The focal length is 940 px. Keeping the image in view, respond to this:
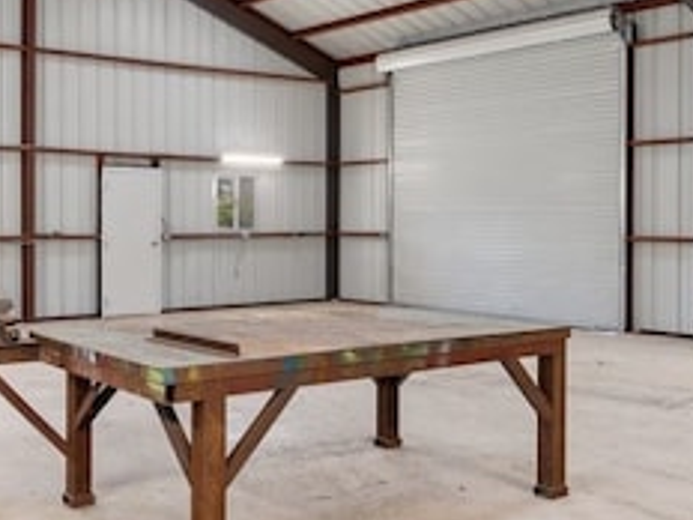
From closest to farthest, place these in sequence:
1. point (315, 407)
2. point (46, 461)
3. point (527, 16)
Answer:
point (46, 461)
point (315, 407)
point (527, 16)

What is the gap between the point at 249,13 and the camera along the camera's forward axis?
15355 mm

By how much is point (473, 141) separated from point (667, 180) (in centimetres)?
280

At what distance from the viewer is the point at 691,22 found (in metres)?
13.0

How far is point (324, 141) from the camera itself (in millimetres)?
16706

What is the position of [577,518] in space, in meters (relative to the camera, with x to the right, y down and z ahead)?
(1.12, 1.31, 5.25)

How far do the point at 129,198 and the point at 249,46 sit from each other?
353 centimetres

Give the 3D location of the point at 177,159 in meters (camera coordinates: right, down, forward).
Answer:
(-2.70, -1.59, 14.58)

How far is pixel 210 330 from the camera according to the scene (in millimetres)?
4885

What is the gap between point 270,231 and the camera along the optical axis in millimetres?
15998

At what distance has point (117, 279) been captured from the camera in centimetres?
1381

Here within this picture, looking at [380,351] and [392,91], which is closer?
[380,351]

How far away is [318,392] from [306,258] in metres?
8.37

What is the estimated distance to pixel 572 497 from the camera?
5.62 metres

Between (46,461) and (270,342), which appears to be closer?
(270,342)

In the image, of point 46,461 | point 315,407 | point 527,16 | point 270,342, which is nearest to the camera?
point 270,342

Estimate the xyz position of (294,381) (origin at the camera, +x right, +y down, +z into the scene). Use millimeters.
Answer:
(-254, 536, 4250)

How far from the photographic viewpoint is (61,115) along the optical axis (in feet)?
42.7

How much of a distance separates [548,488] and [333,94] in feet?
39.5

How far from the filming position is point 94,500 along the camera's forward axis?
16.2 feet

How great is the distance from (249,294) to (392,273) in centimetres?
239

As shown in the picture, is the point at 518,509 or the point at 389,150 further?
the point at 389,150

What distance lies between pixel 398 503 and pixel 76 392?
1.84 metres
